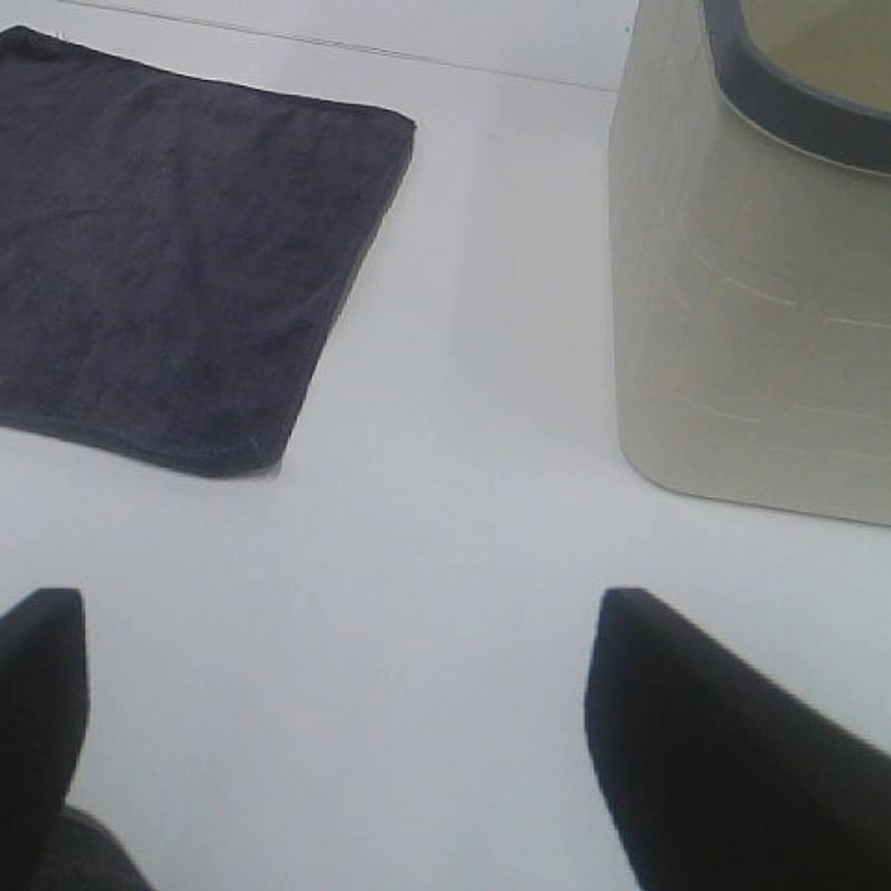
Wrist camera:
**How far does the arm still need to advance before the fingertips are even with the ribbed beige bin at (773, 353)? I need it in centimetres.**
23.5 centimetres

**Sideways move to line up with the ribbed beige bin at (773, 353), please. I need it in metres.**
0.170 metres right

